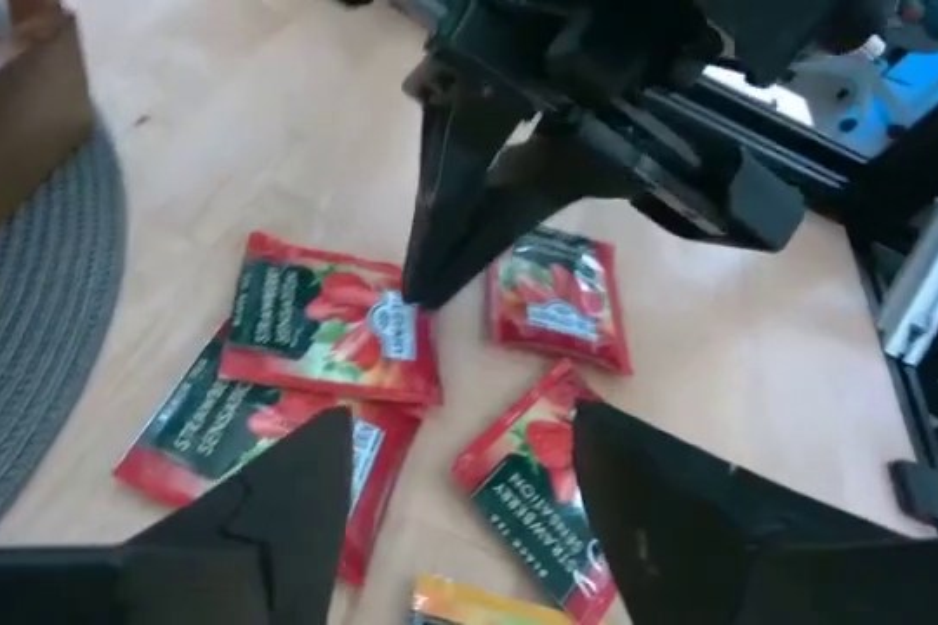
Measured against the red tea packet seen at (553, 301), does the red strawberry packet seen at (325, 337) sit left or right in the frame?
left
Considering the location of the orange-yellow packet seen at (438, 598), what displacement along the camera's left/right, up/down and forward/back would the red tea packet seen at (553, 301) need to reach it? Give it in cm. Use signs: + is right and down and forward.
(-5.3, 8.9, -7.7)
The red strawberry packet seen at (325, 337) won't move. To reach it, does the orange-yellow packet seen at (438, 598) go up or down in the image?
up
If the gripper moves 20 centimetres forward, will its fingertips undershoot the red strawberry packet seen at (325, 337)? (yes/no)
no
